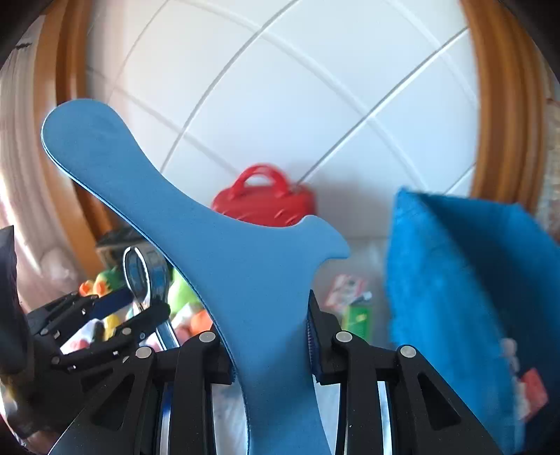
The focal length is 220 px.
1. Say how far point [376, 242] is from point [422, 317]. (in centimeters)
roughly 52.3 cm
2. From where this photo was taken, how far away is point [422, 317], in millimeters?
roughly 241 mm
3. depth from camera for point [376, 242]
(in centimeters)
roughly 73.0 cm
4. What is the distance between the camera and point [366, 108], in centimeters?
roughly 51.5 cm
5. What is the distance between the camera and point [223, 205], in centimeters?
roughly 57.6 cm
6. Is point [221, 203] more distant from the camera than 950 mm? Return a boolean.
false
